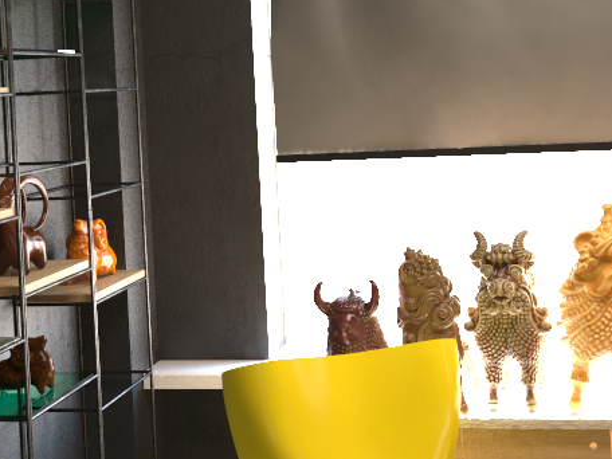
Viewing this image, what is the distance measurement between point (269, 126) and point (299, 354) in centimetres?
88

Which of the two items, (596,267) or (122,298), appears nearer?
(596,267)

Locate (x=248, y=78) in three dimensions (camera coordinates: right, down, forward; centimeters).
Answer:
(-21, -57, 444)

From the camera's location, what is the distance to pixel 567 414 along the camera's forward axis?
148 inches

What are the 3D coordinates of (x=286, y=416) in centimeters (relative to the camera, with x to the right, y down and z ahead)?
(-5, 47, 307)

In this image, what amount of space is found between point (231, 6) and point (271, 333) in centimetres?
125

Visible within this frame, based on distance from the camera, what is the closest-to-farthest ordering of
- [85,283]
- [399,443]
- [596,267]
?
[399,443] → [596,267] → [85,283]

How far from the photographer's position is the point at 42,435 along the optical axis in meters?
4.06

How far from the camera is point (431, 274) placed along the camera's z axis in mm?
3733

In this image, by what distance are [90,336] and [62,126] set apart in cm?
77

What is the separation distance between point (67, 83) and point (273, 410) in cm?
171

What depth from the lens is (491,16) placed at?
13.8 feet

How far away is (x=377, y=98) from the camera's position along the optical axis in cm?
436

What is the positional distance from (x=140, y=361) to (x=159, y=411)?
11.4 inches

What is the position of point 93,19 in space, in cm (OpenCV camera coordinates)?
(-77, -75, 422)

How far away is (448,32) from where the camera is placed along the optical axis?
4.23 metres

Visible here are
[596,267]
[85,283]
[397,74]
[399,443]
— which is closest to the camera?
[399,443]

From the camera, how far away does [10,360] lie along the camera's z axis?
11.8ft

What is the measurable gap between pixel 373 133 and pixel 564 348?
1068mm

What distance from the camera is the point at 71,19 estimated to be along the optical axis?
4.24 m

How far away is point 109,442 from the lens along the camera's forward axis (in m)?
4.42

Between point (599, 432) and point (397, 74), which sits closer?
point (599, 432)

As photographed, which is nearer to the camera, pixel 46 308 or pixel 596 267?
pixel 596 267
